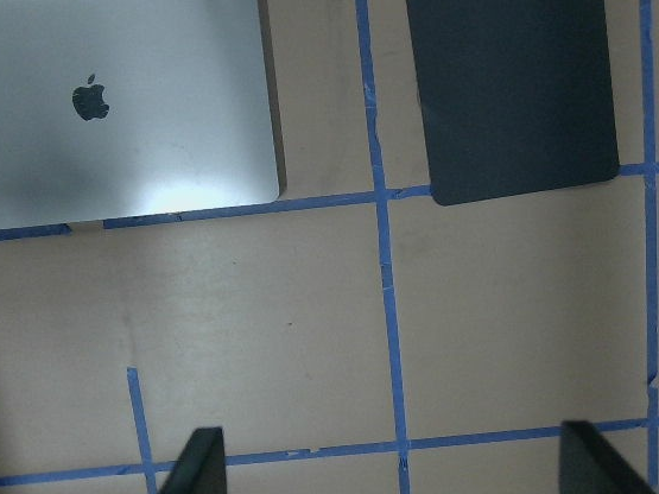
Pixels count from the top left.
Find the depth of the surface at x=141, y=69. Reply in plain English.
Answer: Its depth is about 470 millimetres.
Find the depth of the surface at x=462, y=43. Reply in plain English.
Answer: Around 459 millimetres.
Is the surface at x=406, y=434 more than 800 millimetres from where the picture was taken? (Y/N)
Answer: N.
